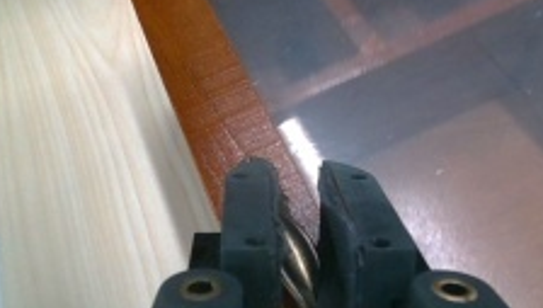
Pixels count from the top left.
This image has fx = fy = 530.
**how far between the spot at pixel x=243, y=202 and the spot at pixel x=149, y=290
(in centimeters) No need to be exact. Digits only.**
12

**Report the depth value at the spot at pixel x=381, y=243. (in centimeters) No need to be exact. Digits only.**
8

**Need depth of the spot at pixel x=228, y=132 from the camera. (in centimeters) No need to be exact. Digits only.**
17

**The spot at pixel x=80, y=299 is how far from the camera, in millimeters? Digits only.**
195

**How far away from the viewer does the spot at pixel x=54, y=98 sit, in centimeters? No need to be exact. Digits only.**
26

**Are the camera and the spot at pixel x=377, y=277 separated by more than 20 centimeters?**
no

